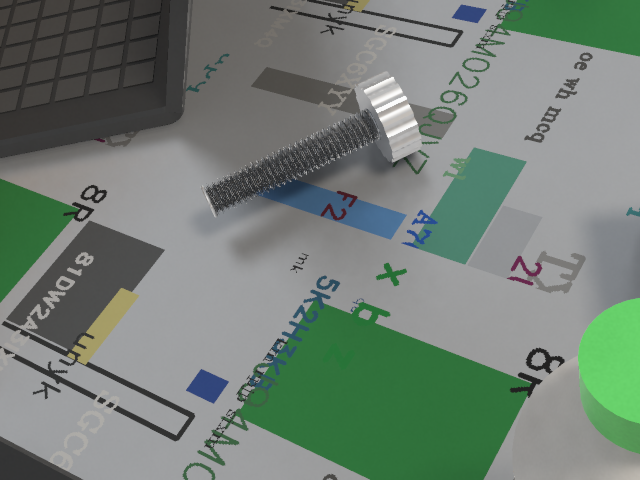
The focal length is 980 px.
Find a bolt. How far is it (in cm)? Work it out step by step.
Pixel: (372, 124)
Edge pixels: (207, 201), (409, 106)
Size in the image = sqrt((409 - 207)^2 + (201 - 106)^2) = 223 px
Physical size ≈ 9.6 cm
Distance from the camera = focal length * physical size / size in the image = 980 * 9.6 / 223 = 42.2 cm
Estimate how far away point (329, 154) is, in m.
0.433
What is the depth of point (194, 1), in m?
0.559
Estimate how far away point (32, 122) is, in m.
0.506
